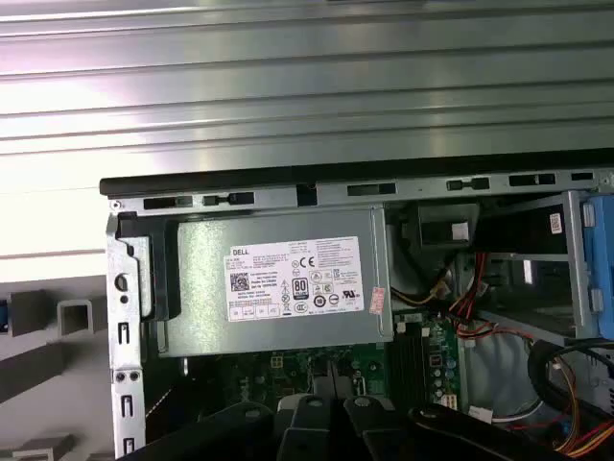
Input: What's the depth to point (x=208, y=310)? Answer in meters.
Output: Around 0.214 meters.
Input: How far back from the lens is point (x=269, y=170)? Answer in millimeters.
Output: Around 207 millimeters.
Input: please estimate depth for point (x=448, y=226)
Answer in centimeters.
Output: Around 22.3 centimeters.
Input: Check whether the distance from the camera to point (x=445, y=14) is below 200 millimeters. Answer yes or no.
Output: No.
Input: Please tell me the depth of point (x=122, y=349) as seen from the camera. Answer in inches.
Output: Around 7.8 inches.
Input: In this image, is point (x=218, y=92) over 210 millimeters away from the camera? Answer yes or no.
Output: Yes.
